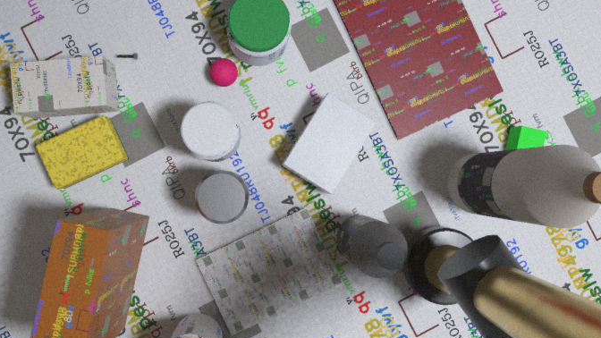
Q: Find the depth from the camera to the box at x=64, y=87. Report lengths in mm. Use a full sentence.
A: The camera is separated from the box at x=64, y=87 by 741 millimeters.
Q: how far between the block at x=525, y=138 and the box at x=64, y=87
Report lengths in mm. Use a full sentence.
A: The distance from the block at x=525, y=138 to the box at x=64, y=87 is 626 millimeters.
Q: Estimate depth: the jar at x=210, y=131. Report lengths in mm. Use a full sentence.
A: The distance from the camera to the jar at x=210, y=131 comes out to 696 millimeters.
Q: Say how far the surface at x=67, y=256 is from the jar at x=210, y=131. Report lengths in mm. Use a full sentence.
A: The 3D distance between the surface at x=67, y=256 and the jar at x=210, y=131 comes to 218 millimeters.
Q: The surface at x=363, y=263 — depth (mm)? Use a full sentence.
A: From the viewpoint of this photo, the surface at x=363, y=263 is 694 millimeters away.
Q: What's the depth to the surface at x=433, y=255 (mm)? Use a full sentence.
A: The photo places the surface at x=433, y=255 at a depth of 793 millimeters.
